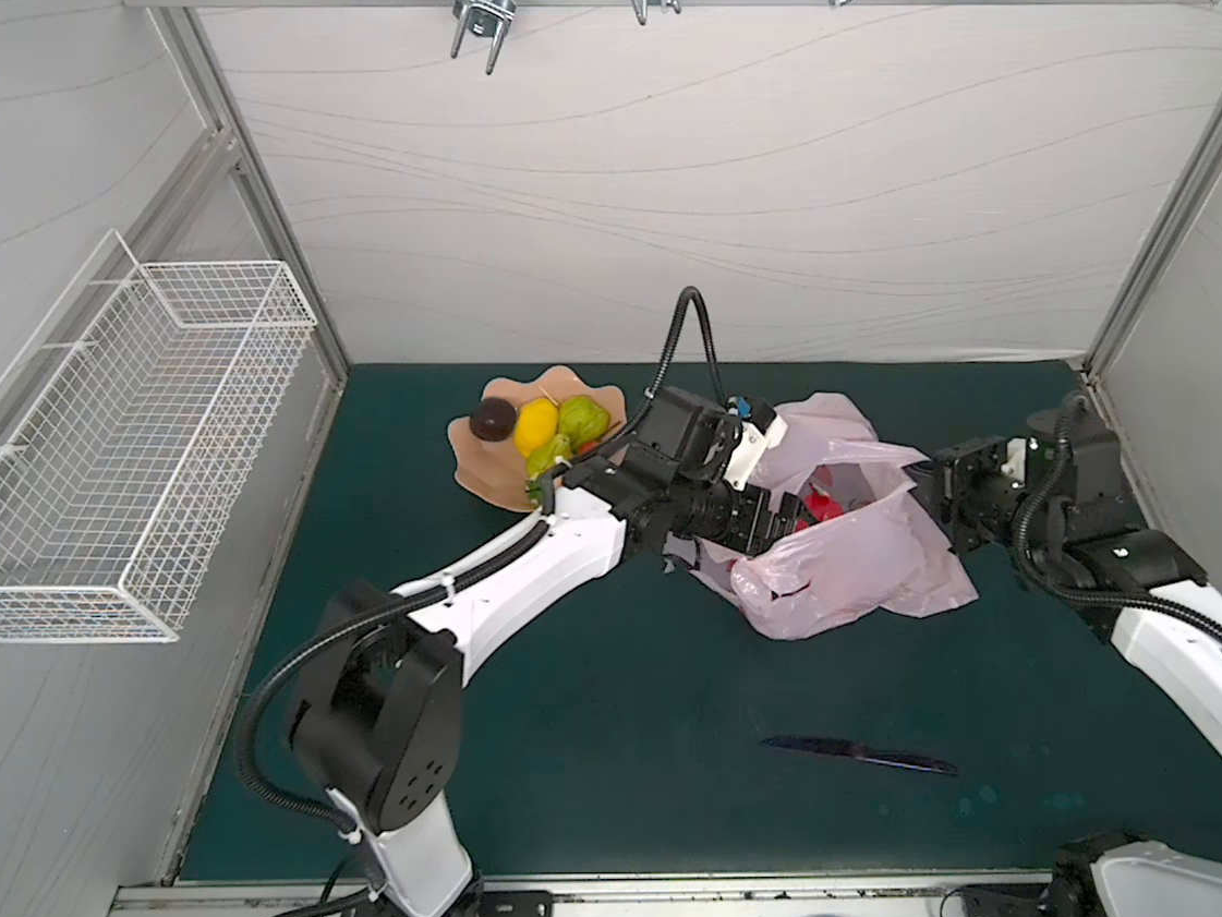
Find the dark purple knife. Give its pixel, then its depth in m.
(817, 745), 0.872 m
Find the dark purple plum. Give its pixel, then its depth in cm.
(491, 420), 107.8 cm
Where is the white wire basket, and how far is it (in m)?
(178, 375), 0.786 m
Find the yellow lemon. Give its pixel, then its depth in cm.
(536, 419), 110.6 cm
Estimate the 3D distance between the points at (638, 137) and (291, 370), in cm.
48.1
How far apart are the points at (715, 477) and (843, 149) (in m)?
0.503
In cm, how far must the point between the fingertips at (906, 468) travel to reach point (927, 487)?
7.6
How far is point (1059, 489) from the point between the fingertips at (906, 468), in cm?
21.4
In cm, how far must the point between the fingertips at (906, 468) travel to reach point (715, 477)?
21.5
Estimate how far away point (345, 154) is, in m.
0.997
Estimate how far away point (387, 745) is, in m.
0.458
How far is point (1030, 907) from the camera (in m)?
0.761
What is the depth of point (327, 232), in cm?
108.0
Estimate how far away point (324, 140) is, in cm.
98.2
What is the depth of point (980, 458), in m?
0.718
